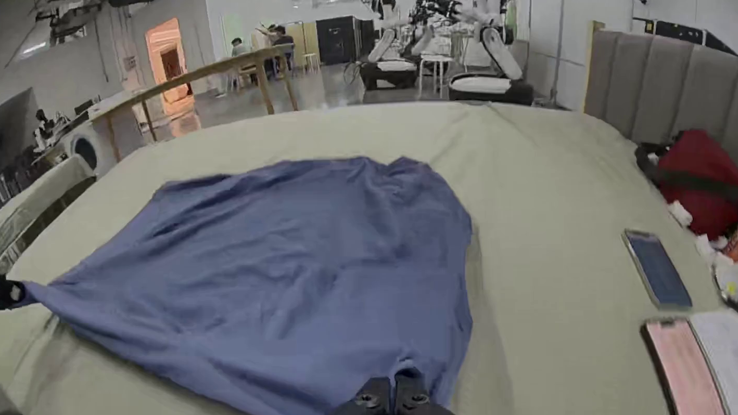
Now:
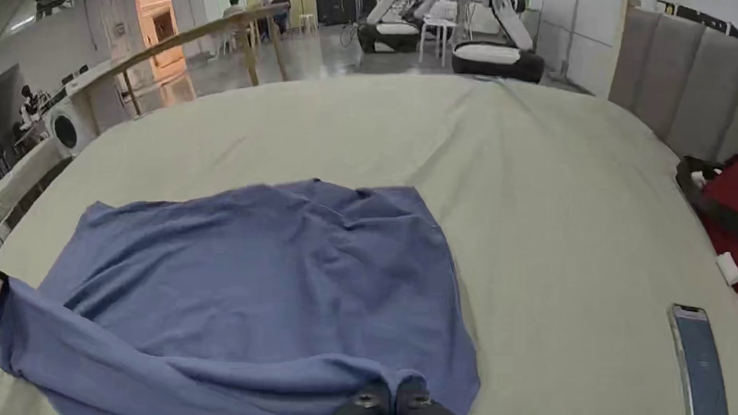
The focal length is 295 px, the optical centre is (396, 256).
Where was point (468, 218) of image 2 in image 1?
[467, 186]
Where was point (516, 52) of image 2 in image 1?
[507, 82]
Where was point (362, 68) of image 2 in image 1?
[366, 102]
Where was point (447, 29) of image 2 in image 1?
[443, 64]
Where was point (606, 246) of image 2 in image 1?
[569, 200]
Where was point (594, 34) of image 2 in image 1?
[573, 57]
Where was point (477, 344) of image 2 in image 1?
[480, 245]
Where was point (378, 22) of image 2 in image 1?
[378, 59]
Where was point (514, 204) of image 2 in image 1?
[500, 178]
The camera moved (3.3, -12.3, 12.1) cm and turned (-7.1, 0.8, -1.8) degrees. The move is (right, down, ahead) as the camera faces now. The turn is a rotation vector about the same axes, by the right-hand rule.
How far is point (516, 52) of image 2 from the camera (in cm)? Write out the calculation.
Same point in image 1: (507, 82)
Lens distortion: too large to triangulate
Depth ≈ 172.4 cm
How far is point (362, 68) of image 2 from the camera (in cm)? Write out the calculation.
Same point in image 1: (366, 102)
Lens distortion: too large to triangulate
Depth ≈ 259.4 cm
